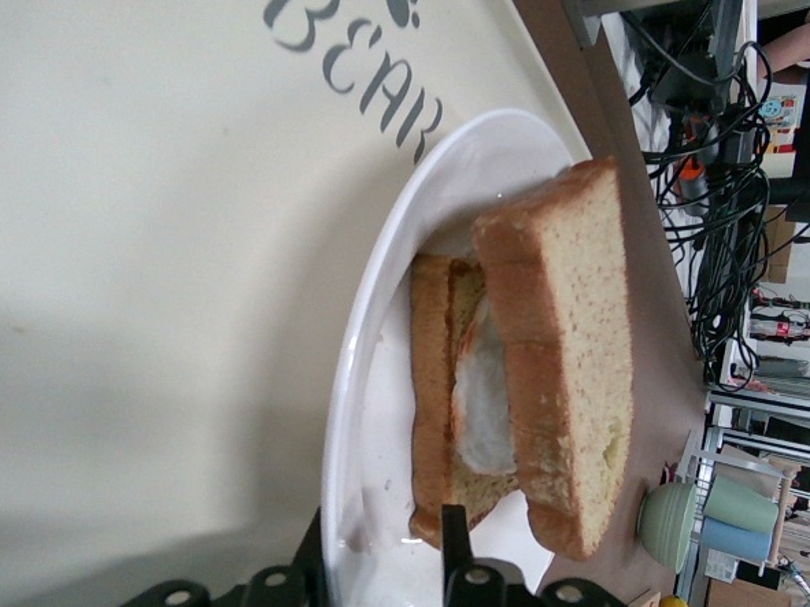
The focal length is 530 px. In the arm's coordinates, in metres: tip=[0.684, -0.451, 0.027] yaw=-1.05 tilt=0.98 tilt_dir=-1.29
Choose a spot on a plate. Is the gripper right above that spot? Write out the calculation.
Plate: pixel (383, 572)
Where the gripper would land: (367, 525)
Error right in the image ≈ 0.004 m
Error up in the image ≈ -0.019 m
Image right, in the arm's axes = (cos(yaw), sin(yaw)) = (cos(-1.05), sin(-1.05)) = (0.498, -0.867)
Image up, in the arm's axes = (-sin(yaw), cos(yaw)) = (0.867, 0.498)
Move = error right * image right + error up * image up = 0.004 * (0.498, -0.867) + (-0.019) * (0.867, 0.498) = (-0.014, -0.013) m
New position = tip + move = (0.684, -0.451) + (-0.014, -0.013) = (0.670, -0.464) m
Distance to move = sqrt((-0.014)^2 + (-0.013)^2) = 0.019 m
Lined up (within 0.02 m)? 0.019 < 0.02, so yes
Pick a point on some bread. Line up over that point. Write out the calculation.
Bread: pixel (550, 245)
Where the gripper would land: (367, 525)
Error right in the image ≈ 0.038 m
Error up in the image ≈ 0.087 m
Image right, in the arm's axes = (cos(yaw), sin(yaw)) = (cos(-1.05), sin(-1.05)) = (0.498, -0.867)
Image up, in the arm's axes = (-sin(yaw), cos(yaw)) = (0.867, 0.498)
Move = error right * image right + error up * image up = 0.038 * (0.498, -0.867) + 0.087 * (0.867, 0.498) = (0.094, 0.010) m
New position = tip + move = (0.684, -0.451) + (0.094, 0.010) = (0.778, -0.441) m
Distance to move = sqrt(0.094^2 + 0.010^2) = 0.095 m
Lined up to begin with (within 0.02 m)? 0.095 >= 0.02, so no
